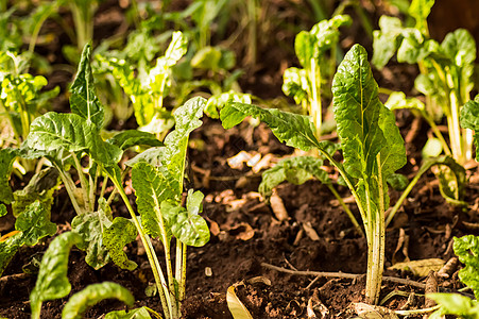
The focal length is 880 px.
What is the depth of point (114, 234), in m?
0.69
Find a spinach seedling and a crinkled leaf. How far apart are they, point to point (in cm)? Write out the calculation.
Spinach seedling: at (356, 147), depth ≈ 67.3 cm
Crinkled leaf: at (364, 128), depth ≈ 67.4 cm
Gap in the image plane ≈ 1.6 cm
Depth gap = 67.4 - 67.3 = 0.1 cm
Straight-line distance = sqrt(gap in the image plane^2 + depth gap^2) = sqrt(1.6^2 + 0.1^2) = 1.6 cm
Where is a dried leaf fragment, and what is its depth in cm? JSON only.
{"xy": [420, 266], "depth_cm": 76.2}
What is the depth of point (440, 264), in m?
0.76
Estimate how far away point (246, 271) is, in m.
0.76
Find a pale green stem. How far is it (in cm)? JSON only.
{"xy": [376, 241], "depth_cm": 68.2}
